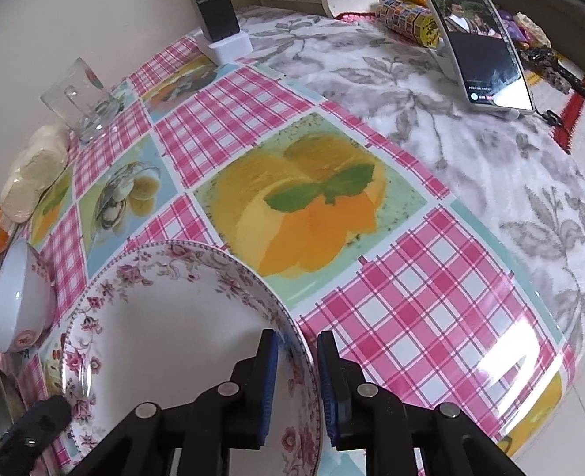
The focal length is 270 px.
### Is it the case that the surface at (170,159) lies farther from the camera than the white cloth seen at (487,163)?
yes

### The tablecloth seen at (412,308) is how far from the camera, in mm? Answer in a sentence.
From where the picture was taken, the tablecloth seen at (412,308) is about 126 mm away.

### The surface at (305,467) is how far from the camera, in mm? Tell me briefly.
The depth at the surface at (305,467) is 85 mm.

